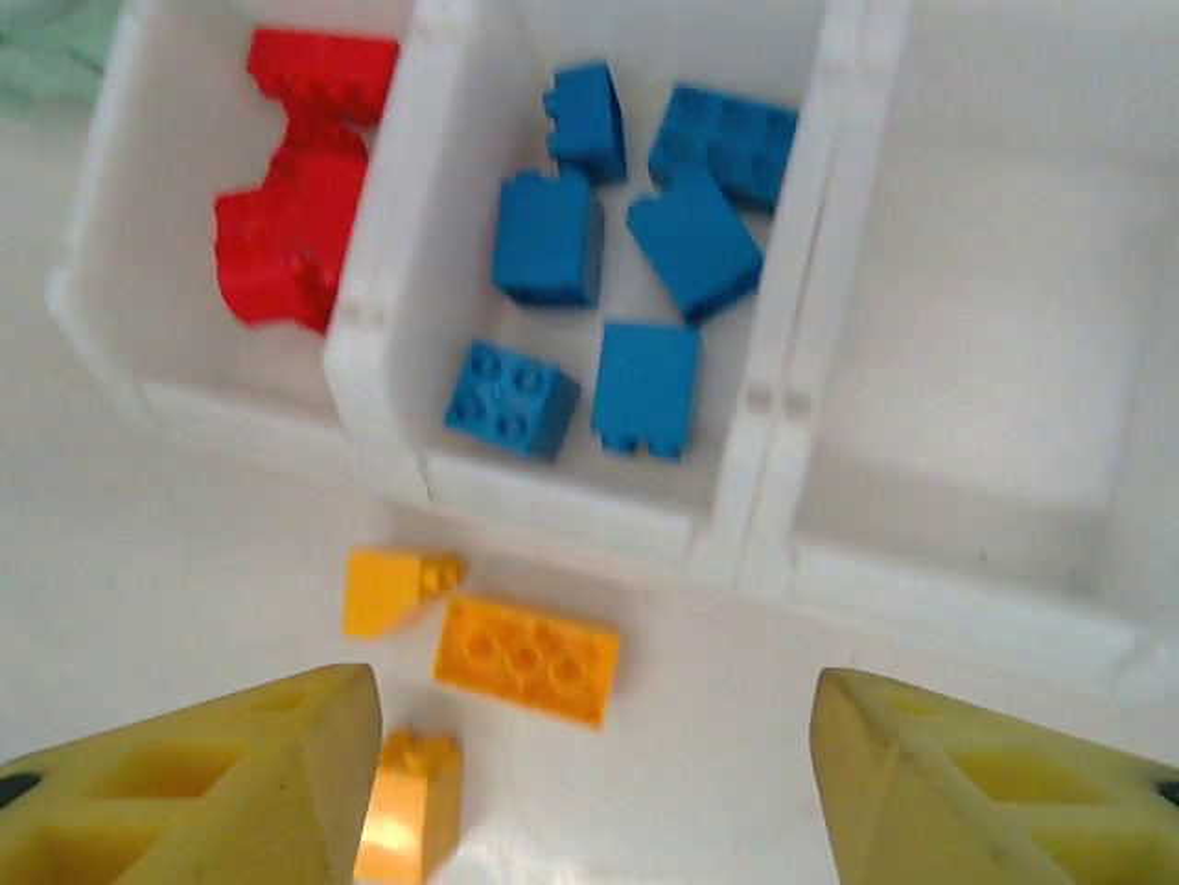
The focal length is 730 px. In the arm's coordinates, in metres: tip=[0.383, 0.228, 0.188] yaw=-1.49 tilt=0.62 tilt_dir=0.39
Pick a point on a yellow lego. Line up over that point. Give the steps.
Yellow lego: at (509, 653)
Going straight down, the gripper lands at: (693, 591)
Offset right in the image: about -0.062 m
Offset up in the image: about -0.021 m
Image right, in the arm's axes = (cos(yaw), sin(yaw)) = (cos(-1.49), sin(-1.49)) = (0.081, -0.997)
Image up, in the arm's axes = (-sin(yaw), cos(yaw)) = (0.997, 0.081)
Move = offset right * image right + offset up * image up = -0.062 * (0.081, -0.997) + (-0.021) * (0.997, 0.081) = (-0.026, 0.060) m
New position = tip + move = (0.383, 0.228) + (-0.026, 0.060) = (0.357, 0.288) m
Length of the move = sqrt((-0.026)^2 + 0.060^2) = 0.065 m
Lined up before moving (within 0.02 m)? 0.065 >= 0.02, so no
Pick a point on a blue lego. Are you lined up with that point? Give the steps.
Blue lego: at (513, 401)
Going straight down, the gripper lands at: (693, 591)
Offset right in the image: about -0.055 m
Offset up in the image: about 0.065 m
Image right, in the arm's axes = (cos(yaw), sin(yaw)) = (cos(-1.49), sin(-1.49)) = (0.081, -0.997)
Image up, in the arm's axes = (-sin(yaw), cos(yaw)) = (0.997, 0.081)
Move = offset right * image right + offset up * image up = -0.055 * (0.081, -0.997) + 0.065 * (0.997, 0.081) = (0.060, 0.060) m
New position = tip + move = (0.383, 0.228) + (0.060, 0.060) = (0.443, 0.288) m
Length of the move = sqrt(0.060^2 + 0.060^2) = 0.085 m
Lined up (within 0.02 m)? 0.085 >= 0.02, so no
